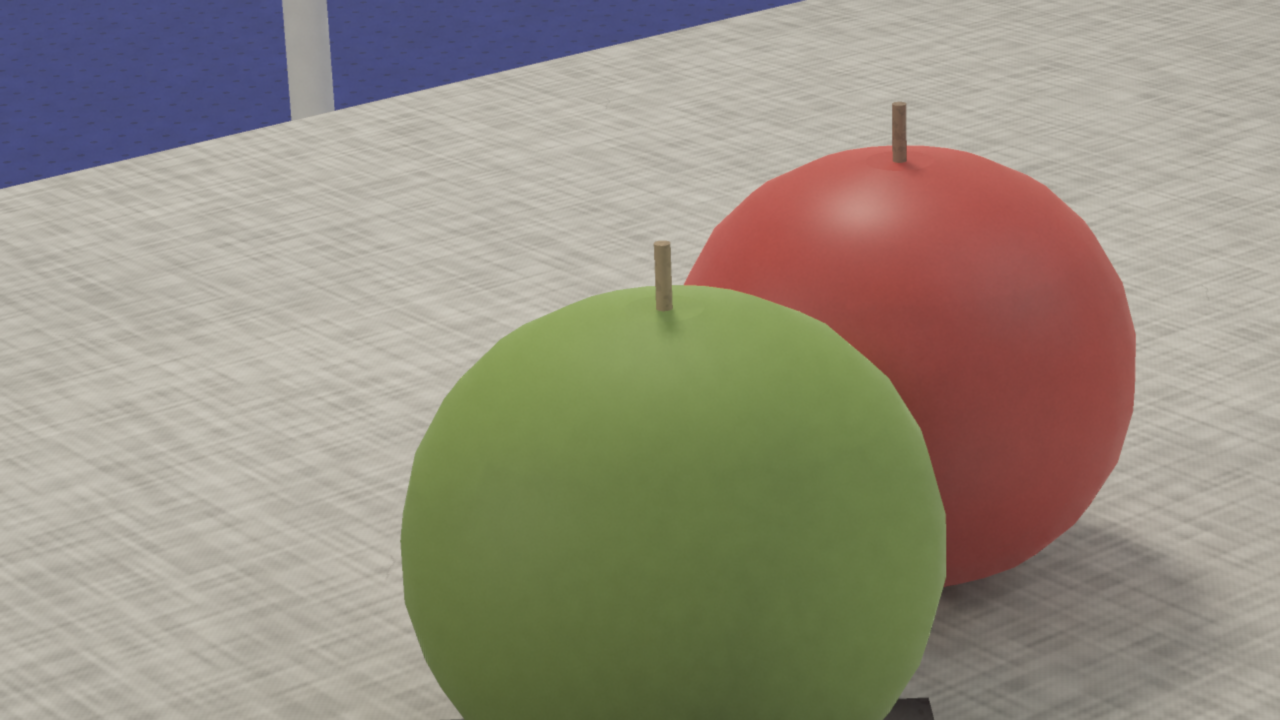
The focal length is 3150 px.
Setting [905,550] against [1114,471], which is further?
[1114,471]

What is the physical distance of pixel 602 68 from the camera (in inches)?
35.31

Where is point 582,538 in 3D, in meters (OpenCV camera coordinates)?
(-0.008, 0.025, 0.441)

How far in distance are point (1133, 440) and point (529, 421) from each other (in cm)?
20.3

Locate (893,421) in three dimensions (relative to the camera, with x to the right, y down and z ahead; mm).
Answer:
(37, 9, 463)

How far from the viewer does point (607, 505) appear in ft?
1.448

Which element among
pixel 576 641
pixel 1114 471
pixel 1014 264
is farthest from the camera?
pixel 1114 471

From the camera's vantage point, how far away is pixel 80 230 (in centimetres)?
77.2

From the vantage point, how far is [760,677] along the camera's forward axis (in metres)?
0.445

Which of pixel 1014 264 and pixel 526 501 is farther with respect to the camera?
pixel 1014 264

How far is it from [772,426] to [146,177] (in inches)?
15.66

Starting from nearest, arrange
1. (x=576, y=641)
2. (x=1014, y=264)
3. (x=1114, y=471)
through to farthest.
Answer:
(x=576, y=641), (x=1014, y=264), (x=1114, y=471)

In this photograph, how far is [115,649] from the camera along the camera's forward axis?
0.547 meters

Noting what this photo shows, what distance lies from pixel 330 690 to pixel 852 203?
0.120 metres

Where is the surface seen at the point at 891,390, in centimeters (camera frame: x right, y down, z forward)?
(3.8, 0.5, 47.2)

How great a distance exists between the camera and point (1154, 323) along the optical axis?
682 millimetres

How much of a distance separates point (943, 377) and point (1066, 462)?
0.029 m

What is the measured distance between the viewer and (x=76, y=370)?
26.75 inches

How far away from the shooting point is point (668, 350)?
455 millimetres

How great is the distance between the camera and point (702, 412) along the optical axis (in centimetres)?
44.6

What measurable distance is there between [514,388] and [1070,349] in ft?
0.367

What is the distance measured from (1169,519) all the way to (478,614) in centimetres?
17.9
